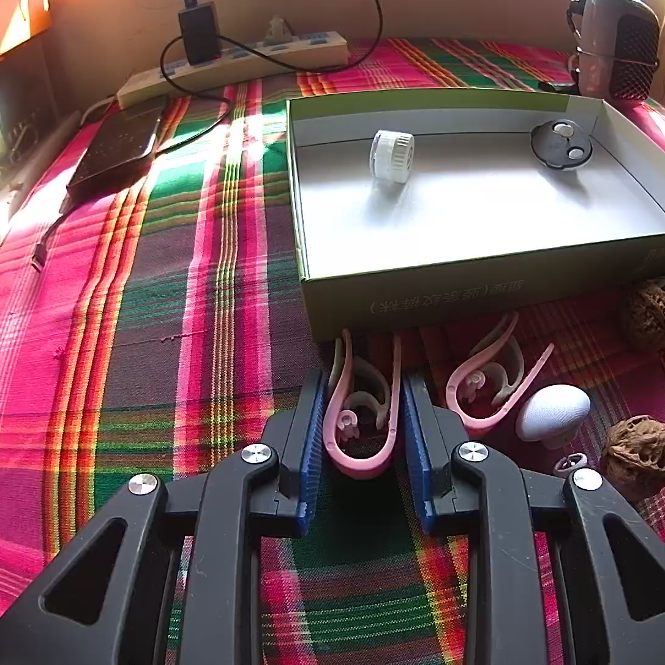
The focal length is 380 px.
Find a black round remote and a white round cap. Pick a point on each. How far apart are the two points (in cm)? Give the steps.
Black round remote: at (563, 145), depth ≈ 20.5 cm
White round cap: at (392, 155), depth ≈ 18.2 cm
Offset across the image ≈ 11.5 cm
Depth offset = 20.5 − 18.2 = 2.3 cm
Total distance = √(offset across the image² + depth offset²) = √(11.5² + 2.3²) = 11.7 cm
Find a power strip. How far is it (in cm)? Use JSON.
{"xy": [239, 65], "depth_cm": 32.3}
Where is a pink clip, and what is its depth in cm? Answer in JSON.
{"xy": [358, 465], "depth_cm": 9.9}
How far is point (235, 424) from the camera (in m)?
0.12
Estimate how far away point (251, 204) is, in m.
0.19
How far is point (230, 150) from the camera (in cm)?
23.5
